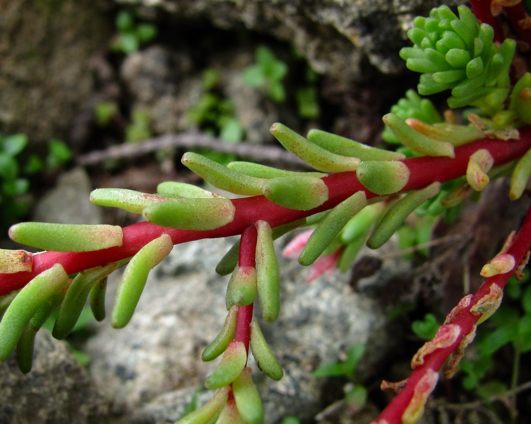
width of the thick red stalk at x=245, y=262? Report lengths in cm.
0.2 centimetres
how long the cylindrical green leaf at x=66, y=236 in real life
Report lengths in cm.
1.1 centimetres
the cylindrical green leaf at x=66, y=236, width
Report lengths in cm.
0.3 centimetres
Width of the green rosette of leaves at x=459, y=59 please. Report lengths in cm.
1.1 centimetres
